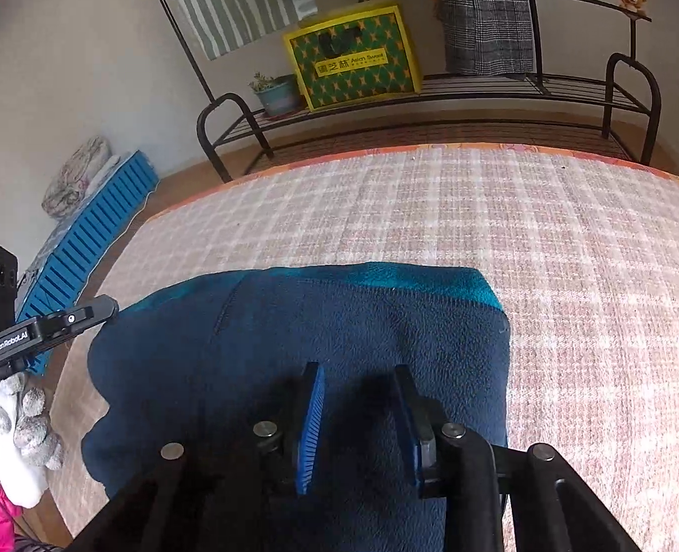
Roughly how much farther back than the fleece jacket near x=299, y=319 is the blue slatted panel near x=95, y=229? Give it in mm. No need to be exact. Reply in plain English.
Around 1210 mm, I think.

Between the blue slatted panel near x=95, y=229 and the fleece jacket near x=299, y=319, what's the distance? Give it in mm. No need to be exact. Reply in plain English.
My estimate is 1895 mm.

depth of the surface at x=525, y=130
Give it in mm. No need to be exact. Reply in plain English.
Roughly 813 mm.

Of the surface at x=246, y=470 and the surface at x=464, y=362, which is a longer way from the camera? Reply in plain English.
The surface at x=464, y=362 is further away.

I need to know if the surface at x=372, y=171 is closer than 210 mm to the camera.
No

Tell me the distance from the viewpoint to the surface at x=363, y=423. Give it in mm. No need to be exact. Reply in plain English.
I'd say 119 mm.

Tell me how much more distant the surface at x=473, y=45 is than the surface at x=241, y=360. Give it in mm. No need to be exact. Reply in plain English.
About 315 mm.

